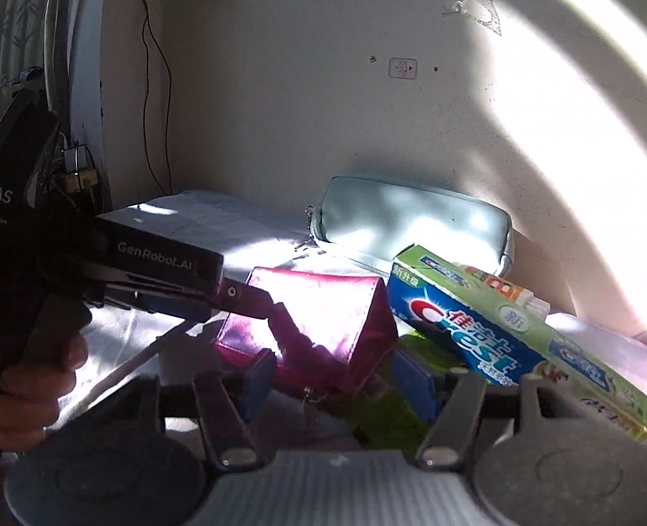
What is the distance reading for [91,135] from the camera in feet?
1.978

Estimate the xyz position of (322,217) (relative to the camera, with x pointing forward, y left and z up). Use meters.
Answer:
(0.390, 0.001, 0.052)

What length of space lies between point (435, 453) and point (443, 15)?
370 mm

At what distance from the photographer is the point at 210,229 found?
0.435m

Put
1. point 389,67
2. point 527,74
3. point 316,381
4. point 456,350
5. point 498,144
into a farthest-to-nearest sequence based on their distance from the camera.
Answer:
1. point 389,67
2. point 498,144
3. point 527,74
4. point 456,350
5. point 316,381

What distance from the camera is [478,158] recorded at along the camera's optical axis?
0.305 meters

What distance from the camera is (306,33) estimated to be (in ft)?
1.215

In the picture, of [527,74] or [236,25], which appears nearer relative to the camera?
[527,74]

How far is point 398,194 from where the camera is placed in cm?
34.2

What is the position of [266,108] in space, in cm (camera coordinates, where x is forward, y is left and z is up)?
(46.0, 8.5, 22.7)

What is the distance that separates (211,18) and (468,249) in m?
0.558

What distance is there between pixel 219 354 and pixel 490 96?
12.90 inches

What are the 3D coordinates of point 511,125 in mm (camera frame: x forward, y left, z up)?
(270, -177, 134)

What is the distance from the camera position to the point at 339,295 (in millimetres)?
187

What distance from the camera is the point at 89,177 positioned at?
561 millimetres

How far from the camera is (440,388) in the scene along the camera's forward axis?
0.294 feet

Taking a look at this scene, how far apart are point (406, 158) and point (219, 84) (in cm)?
36.0

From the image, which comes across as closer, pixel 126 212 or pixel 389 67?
pixel 389 67

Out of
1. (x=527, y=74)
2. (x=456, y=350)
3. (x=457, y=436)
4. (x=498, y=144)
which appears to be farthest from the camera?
(x=498, y=144)

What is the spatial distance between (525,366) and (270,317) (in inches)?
5.73

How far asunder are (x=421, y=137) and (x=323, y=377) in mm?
278

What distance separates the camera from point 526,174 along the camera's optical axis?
0.279m

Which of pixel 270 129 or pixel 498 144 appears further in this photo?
pixel 270 129
